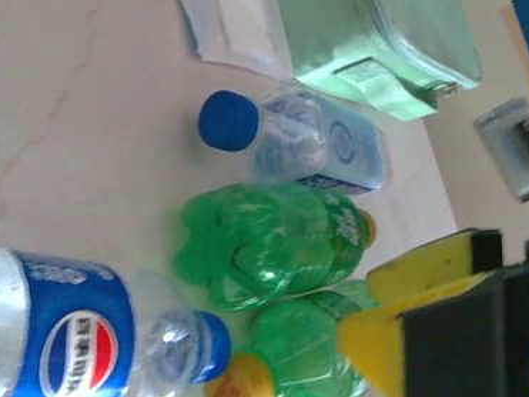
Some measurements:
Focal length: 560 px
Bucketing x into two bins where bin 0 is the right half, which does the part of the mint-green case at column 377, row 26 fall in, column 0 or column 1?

column 0

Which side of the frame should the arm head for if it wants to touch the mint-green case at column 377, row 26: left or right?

right

